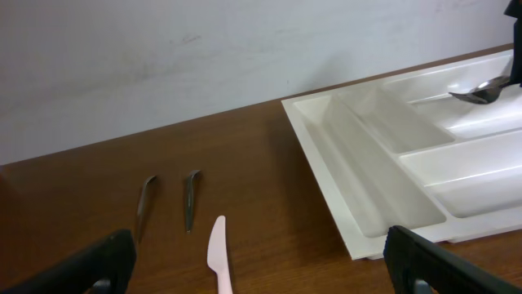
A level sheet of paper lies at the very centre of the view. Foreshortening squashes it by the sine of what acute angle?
Around 33°

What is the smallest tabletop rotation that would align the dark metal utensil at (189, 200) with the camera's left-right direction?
Around 85°

